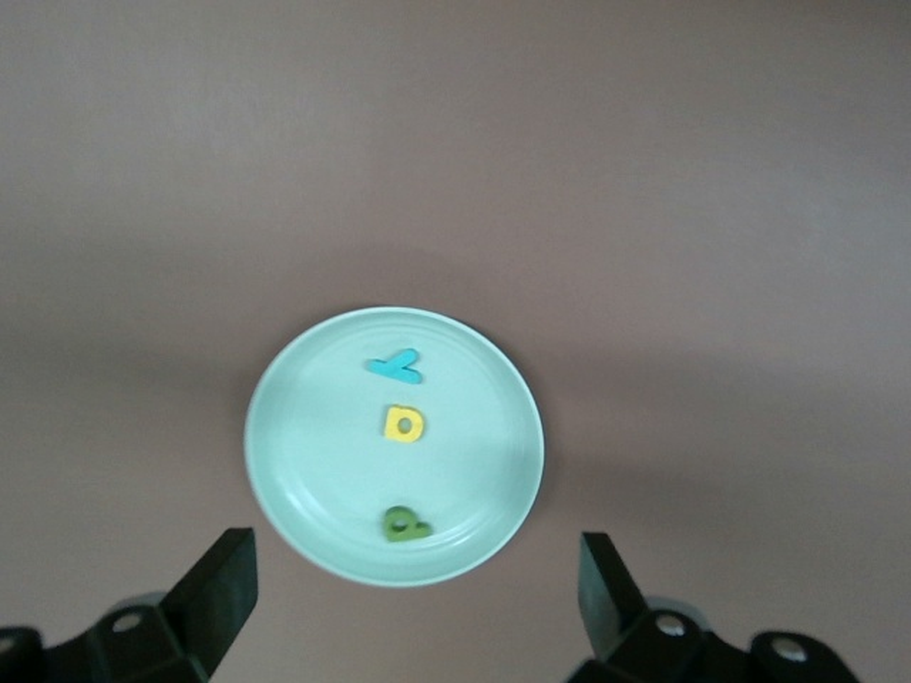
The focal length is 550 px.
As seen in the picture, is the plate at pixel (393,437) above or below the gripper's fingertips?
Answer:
Above.
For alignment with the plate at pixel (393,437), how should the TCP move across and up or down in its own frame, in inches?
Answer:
1.3 in to the left / 1.2 in down.
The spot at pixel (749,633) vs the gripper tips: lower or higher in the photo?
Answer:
Lower.
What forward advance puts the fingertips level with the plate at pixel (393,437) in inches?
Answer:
Approximately 8.6 in.
